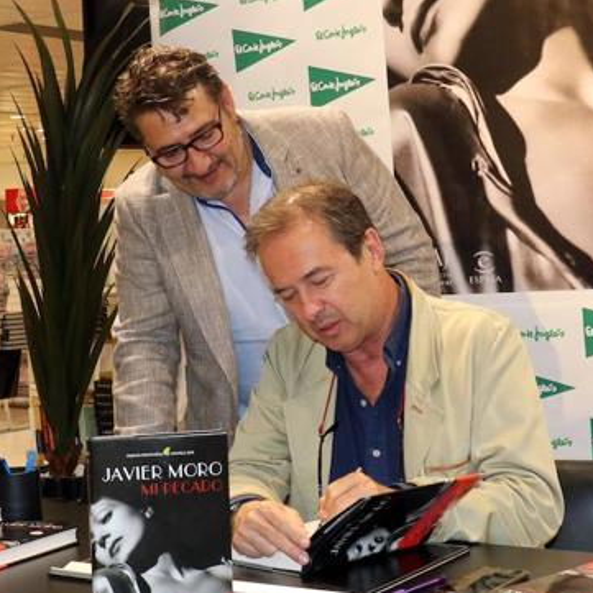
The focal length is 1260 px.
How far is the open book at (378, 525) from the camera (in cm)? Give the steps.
Edges: (309, 540), (476, 485)
Actual span ≈ 25.7 cm
Span in the image = √((476 - 309)² + (540 - 485)²) = 176 px
Distance from the camera = focal length · actual span / span in the image = 1260 · 25.7 / 176 = 184.0 cm
